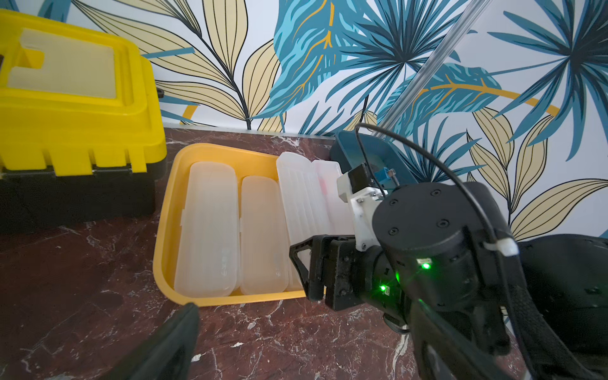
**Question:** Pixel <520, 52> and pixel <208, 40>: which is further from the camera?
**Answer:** Pixel <520, 52>

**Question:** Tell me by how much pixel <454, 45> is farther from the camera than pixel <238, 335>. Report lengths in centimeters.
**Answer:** 35.7 centimeters

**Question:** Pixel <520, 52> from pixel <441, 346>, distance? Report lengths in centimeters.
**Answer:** 77.9 centimeters

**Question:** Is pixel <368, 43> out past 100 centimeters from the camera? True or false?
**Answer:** False

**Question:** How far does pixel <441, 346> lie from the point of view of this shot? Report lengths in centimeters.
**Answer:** 7.3 centimeters

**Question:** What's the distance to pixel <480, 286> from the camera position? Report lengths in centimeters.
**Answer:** 12.9 centimeters

